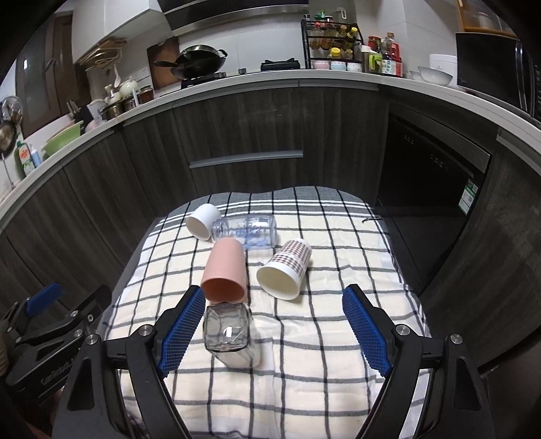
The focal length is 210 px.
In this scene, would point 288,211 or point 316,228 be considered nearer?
point 316,228

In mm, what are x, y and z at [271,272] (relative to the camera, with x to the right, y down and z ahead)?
(-2, 62, 312)

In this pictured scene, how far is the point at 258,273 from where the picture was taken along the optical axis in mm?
324

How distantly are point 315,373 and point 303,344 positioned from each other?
0.166 feet

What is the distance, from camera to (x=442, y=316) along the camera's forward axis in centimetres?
44.8

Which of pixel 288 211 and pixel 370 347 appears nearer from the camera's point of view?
pixel 370 347

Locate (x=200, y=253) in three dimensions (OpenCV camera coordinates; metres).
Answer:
(-0.160, 0.046, 0.437)

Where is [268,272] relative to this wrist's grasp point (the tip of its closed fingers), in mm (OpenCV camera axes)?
(-9, 26, 187)

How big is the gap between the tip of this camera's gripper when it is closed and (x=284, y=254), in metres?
0.200

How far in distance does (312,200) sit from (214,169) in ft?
2.244

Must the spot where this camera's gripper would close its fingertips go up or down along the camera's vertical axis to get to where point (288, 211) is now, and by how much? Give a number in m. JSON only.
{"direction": "up", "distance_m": 0.087}

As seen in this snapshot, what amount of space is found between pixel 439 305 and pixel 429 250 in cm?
19.5

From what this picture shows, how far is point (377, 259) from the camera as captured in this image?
371 mm

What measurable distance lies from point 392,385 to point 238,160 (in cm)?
105.0

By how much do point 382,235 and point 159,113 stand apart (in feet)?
3.561

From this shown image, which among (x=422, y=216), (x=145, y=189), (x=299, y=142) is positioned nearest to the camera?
(x=422, y=216)

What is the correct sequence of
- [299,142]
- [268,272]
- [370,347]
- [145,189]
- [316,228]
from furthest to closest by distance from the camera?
[145,189] → [299,142] → [316,228] → [268,272] → [370,347]

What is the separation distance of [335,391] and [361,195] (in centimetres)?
103.7

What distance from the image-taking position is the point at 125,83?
3.096 ft

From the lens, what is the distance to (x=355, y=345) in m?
0.257

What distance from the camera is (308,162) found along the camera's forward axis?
0.978m

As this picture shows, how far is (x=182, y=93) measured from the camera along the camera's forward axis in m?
0.725

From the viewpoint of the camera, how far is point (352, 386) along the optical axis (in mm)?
210

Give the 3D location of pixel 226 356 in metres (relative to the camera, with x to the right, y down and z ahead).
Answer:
(-0.054, 0.144, 0.207)

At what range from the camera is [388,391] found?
45mm

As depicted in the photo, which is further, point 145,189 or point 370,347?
point 145,189

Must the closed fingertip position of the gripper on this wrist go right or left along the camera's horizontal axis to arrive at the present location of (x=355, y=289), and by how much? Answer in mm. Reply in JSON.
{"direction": "right", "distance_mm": 44}
